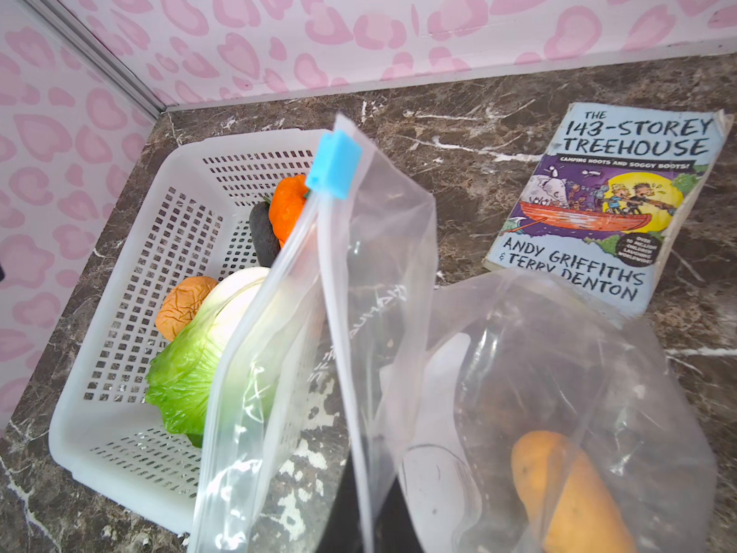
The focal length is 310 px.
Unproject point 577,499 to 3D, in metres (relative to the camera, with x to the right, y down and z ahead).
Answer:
(0.142, 0.142, 0.210)

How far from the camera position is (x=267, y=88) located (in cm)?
57.1

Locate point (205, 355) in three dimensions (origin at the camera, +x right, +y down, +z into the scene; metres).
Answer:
(-0.152, 0.069, 0.288)

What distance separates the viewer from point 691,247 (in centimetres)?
28.0

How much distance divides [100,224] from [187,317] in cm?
44.0

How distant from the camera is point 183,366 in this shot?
0.949ft

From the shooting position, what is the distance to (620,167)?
0.30 m

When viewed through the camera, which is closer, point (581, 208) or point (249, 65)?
point (581, 208)

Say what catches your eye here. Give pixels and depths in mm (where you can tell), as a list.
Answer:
- clear bag (550,358)
- blue slider (334,165)
- tan-orange potato (568,494): 214 mm

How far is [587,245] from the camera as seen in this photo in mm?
283

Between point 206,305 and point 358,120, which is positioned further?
point 358,120

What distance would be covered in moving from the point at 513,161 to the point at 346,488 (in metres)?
0.38

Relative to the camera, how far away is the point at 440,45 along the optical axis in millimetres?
433

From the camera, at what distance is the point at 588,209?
0.29m

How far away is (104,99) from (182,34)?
0.23 m

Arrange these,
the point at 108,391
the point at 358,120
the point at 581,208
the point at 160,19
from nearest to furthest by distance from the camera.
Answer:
the point at 581,208, the point at 108,391, the point at 358,120, the point at 160,19

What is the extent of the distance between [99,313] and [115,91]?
523mm

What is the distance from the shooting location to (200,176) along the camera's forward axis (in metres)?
0.42
